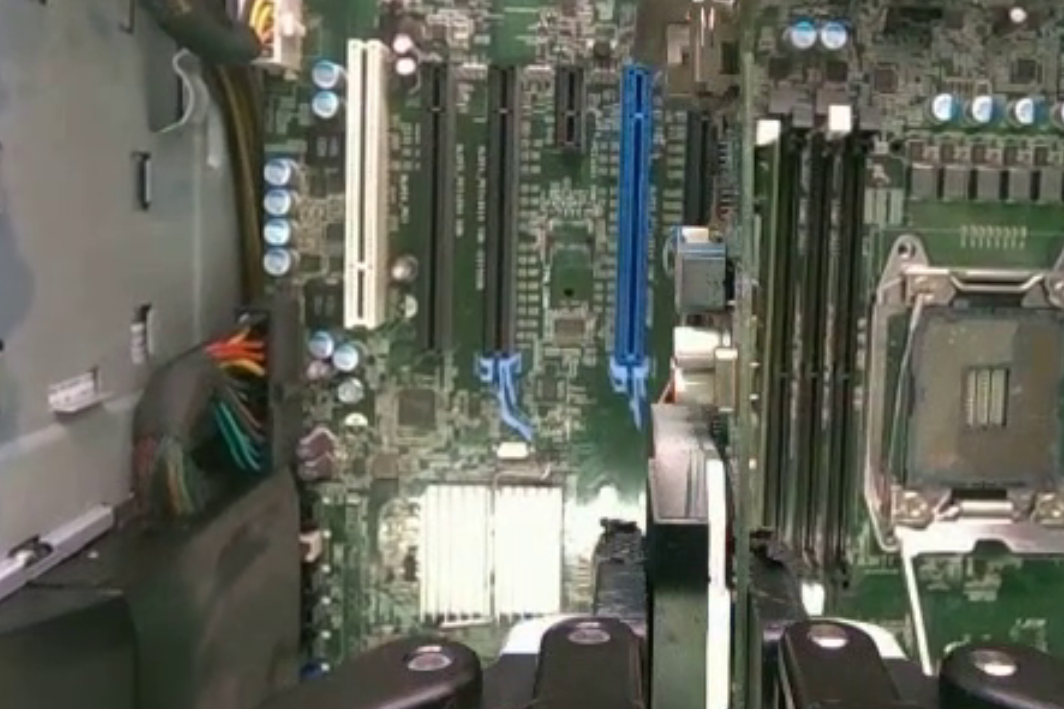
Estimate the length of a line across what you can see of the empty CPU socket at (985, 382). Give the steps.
Real size: about 7.9 cm
Edges: (985, 267), (985, 513)
Size in the image = 513 - 267 = 246 px
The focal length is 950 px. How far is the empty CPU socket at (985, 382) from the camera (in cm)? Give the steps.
Distance from the camera = focal length * real size / size in the image = 950 * 7.9 / 246 = 30.5 cm
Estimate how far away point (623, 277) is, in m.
0.29
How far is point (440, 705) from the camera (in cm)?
9.1
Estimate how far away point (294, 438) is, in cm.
28.9
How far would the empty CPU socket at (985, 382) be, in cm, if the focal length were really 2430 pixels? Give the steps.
Distance from the camera = focal length * real size / size in the image = 2430 * 7.9 / 246 = 78.0 cm
